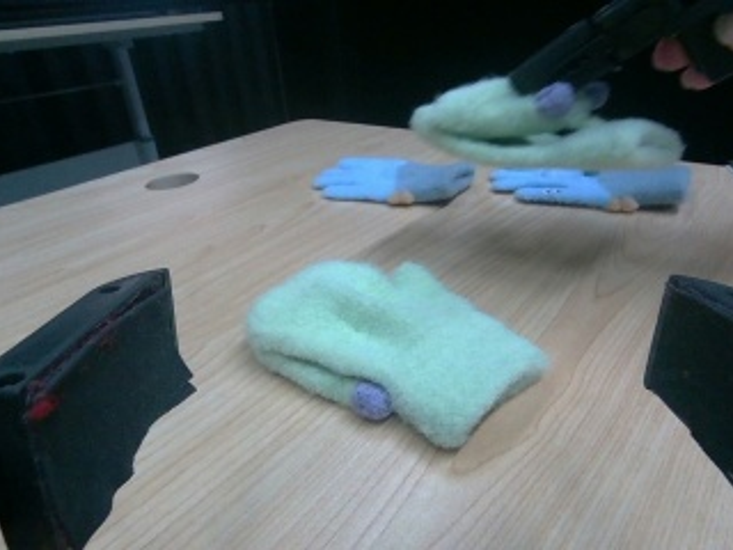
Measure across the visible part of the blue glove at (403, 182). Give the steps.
Actual size ~ 12.7 cm
Endpoints: (314, 182), (470, 182)
Apparent size = 470 - 314 = 156 px
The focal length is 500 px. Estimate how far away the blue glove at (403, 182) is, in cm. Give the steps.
Depth = focal length * actual size / apparent size = 500 * 12.7 / 156 = 40.7 cm
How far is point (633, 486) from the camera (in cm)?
15.0
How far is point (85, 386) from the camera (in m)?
0.070
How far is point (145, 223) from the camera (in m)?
0.380
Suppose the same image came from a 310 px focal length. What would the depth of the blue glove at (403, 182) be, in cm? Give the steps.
Depth = focal length * actual size / apparent size = 310 * 12.7 / 156 = 25.2 cm
